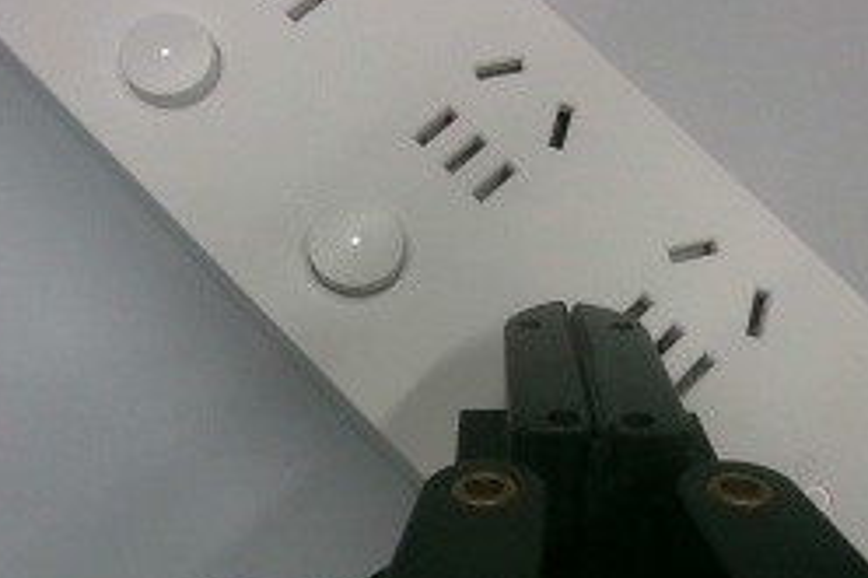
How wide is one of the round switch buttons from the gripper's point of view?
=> 0.6 in
